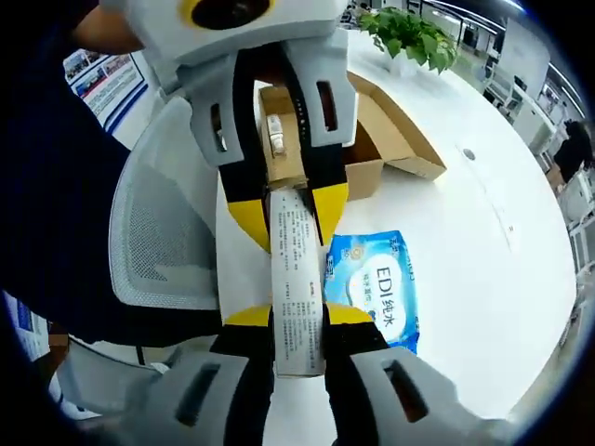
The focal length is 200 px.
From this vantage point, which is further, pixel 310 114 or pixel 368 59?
pixel 368 59

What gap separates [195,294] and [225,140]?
0.791ft

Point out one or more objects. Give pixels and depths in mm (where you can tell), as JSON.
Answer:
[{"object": "small bottle", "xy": [275, 130], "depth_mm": 368}, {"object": "potted plant", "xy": [409, 32]}, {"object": "open cardboard shoe box", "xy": [390, 130], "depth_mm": 343}, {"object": "white mesh chair", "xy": [163, 232]}, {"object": "white worktop", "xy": [483, 232]}]

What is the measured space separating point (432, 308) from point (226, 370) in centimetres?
29.1

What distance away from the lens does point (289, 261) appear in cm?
11.1

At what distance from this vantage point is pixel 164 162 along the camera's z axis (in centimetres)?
29.3

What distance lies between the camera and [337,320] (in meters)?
0.084

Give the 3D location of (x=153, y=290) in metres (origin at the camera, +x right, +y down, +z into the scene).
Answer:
(-0.182, 0.089, 0.185)

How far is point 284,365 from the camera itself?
0.275ft

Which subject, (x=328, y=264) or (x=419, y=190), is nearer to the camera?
(x=328, y=264)

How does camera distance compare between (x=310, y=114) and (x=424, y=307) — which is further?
(x=424, y=307)

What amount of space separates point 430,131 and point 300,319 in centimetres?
51.0

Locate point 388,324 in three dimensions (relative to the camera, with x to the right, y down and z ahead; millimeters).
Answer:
(107, 125, 191)

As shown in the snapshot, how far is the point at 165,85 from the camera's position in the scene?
1.366 meters

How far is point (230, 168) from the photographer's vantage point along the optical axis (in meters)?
0.098

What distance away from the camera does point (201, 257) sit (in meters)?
0.290

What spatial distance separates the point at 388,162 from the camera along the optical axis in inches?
9.02

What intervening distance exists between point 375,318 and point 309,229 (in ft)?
0.520
